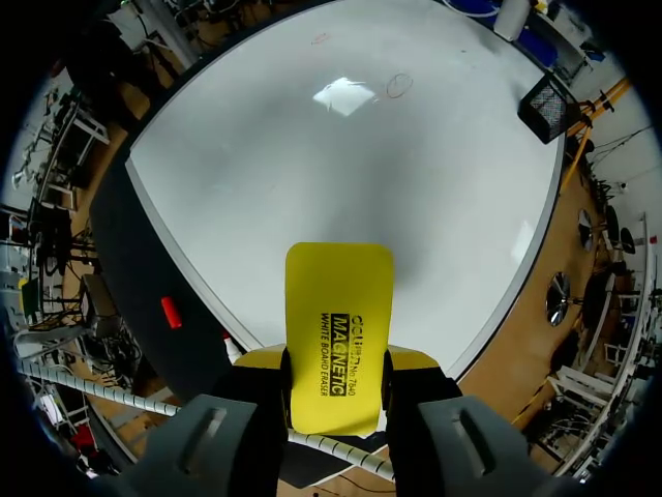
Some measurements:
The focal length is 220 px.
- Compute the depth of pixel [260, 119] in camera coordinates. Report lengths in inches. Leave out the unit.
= 8
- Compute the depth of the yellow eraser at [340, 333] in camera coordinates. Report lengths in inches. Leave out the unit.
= 3
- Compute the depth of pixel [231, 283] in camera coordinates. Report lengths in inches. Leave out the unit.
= 8
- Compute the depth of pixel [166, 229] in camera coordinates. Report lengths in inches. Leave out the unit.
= 8
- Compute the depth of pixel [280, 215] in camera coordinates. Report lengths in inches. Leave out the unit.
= 8
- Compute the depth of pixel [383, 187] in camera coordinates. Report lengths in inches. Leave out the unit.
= 8
